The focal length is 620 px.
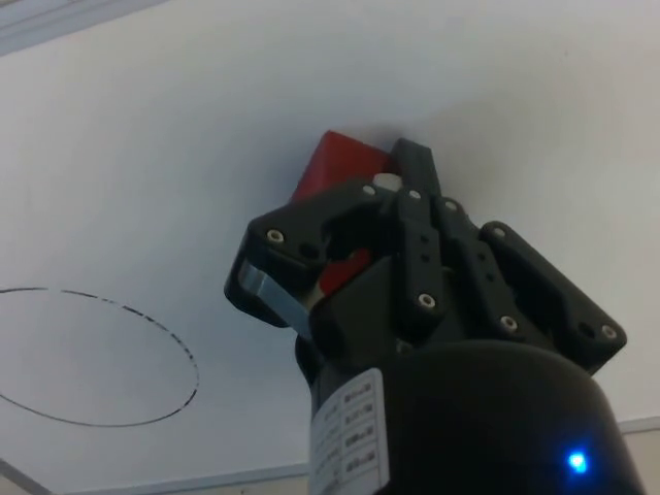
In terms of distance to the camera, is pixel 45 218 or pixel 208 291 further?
pixel 208 291

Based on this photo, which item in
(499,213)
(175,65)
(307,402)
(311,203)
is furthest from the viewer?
(307,402)

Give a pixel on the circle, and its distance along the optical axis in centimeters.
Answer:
(93, 356), 39.4 centimeters

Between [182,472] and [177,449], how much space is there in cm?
4.2

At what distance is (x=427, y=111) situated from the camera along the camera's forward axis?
0.263 m

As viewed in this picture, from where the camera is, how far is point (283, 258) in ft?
0.509

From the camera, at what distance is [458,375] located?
0.367ft

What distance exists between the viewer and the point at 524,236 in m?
0.313

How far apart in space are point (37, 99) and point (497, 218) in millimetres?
212

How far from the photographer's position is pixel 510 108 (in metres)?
0.261

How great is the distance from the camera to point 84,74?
0.254 meters

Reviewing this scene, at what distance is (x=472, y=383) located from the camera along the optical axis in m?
0.110

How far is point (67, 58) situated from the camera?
9.82 inches

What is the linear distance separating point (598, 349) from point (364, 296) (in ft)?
0.198

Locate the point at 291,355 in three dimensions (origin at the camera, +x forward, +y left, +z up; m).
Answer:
(0.389, 0.025, -0.060)

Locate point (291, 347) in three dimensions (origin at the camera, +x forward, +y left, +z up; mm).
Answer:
(383, 25, -54)

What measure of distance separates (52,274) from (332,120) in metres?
0.181

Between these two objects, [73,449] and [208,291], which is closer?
[208,291]

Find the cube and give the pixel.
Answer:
[336, 170]
